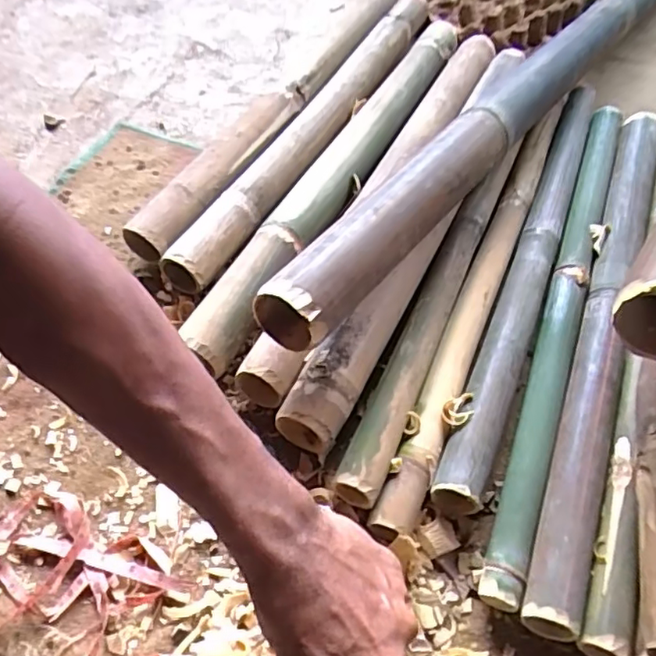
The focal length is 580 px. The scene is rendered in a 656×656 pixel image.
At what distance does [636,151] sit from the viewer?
27.90 inches

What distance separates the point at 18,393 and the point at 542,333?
20.01 inches

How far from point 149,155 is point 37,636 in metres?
0.545

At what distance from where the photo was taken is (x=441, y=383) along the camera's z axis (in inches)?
20.99

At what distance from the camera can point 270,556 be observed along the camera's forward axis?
319mm

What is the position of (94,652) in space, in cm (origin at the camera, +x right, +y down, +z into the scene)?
(-17.5, 24.2, 43.1)

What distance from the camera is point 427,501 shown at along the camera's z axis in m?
0.494

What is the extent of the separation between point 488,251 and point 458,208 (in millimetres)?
62

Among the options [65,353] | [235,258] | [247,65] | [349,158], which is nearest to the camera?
[65,353]

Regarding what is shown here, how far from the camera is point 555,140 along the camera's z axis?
0.746 meters

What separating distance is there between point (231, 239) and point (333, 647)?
40.3 centimetres

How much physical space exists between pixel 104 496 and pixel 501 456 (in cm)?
34.9

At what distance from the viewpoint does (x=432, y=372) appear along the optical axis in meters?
0.538

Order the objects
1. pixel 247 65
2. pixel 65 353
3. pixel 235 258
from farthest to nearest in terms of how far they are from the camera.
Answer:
pixel 247 65, pixel 235 258, pixel 65 353

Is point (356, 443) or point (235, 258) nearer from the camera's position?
point (356, 443)

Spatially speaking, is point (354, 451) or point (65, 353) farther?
point (354, 451)

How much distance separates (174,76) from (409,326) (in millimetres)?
554

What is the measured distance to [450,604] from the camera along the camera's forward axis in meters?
0.461

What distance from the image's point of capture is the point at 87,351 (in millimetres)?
292

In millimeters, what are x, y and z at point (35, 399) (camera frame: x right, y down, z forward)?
(-276, 67, 544)

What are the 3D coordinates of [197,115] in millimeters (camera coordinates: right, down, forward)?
(-183, -297, 812)

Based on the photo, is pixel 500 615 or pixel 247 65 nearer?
pixel 500 615

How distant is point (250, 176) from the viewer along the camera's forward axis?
2.145ft
